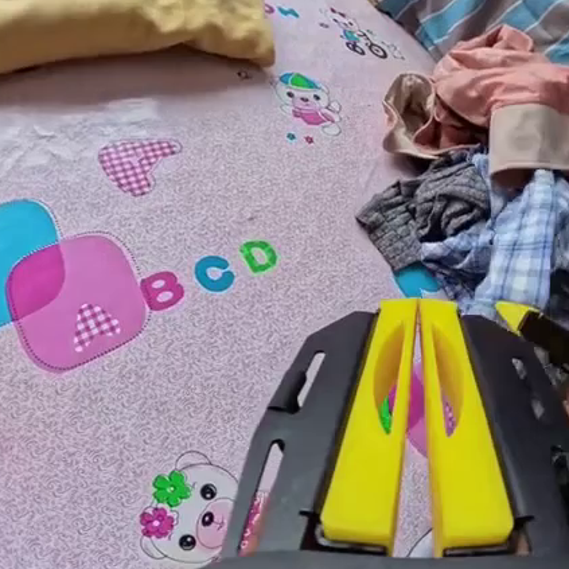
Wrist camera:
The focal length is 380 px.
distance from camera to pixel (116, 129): 0.445 m
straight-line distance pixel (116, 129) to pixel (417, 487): 0.567 m
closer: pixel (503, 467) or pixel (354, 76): pixel (503, 467)
